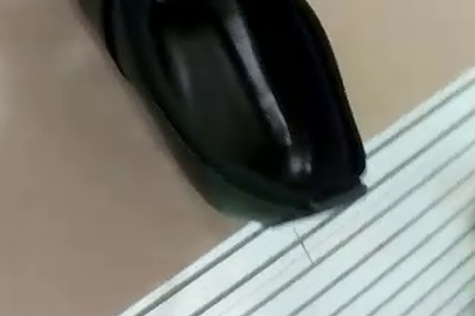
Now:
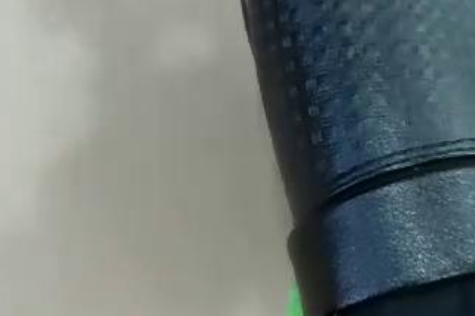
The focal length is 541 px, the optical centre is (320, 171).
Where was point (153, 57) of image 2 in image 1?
out of view
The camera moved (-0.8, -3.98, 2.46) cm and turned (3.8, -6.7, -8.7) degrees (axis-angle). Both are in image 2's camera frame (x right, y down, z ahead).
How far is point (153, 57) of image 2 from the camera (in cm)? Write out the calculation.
Same point in image 1: out of view, so can't triangulate
Estimated depth ≈ 20.6 cm
